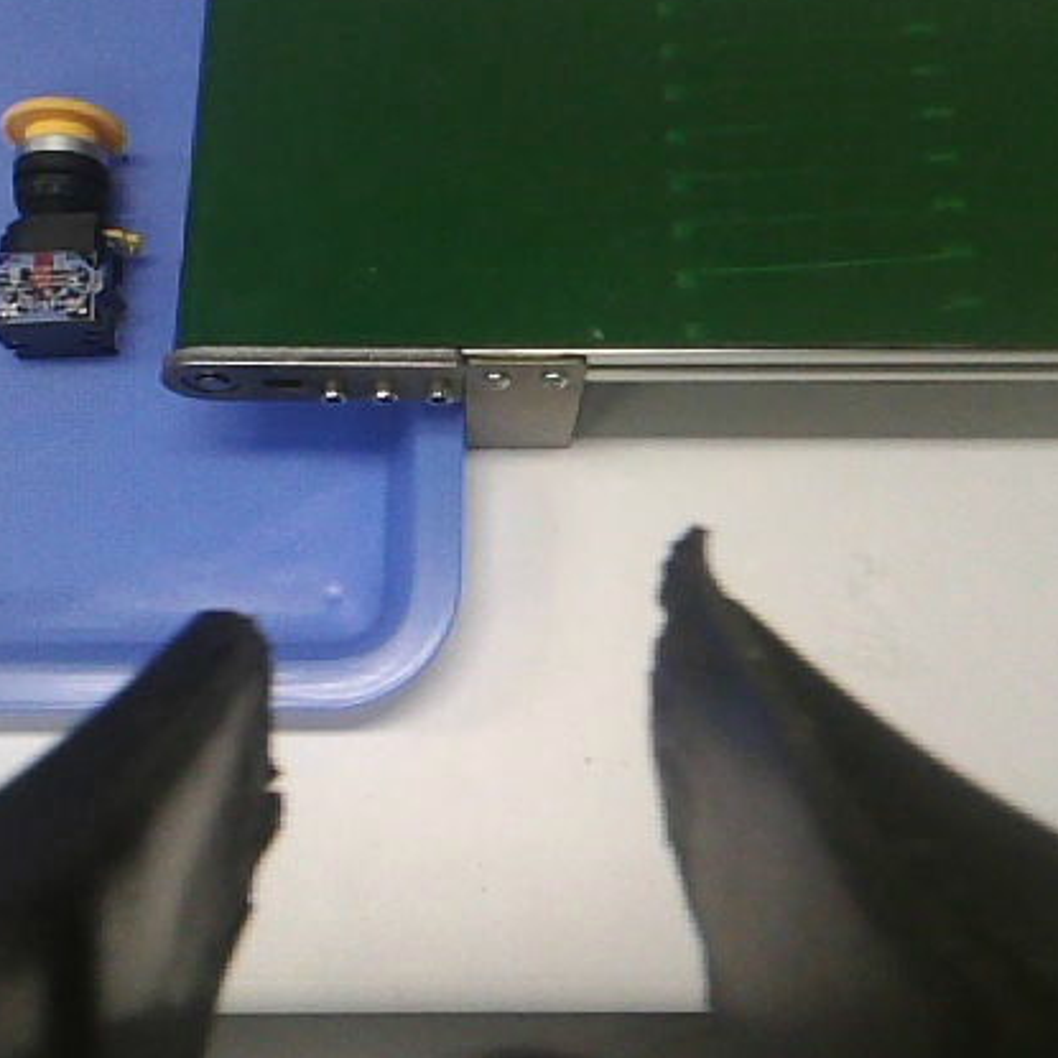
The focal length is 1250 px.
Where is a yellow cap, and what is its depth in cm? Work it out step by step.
Pixel: (39, 118)
Edges: (4, 116), (125, 129)
Apparent size = √((125 − 4)² + (129 − 116)²) = 122 px
True size ≈ 3.7 cm
Distance from the camera = focal length × true size ÷ apparent size = 1250 × 3.7 ÷ 122 = 37.9 cm
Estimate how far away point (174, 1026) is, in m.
0.074
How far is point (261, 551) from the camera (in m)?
0.382
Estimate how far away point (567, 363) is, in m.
0.330
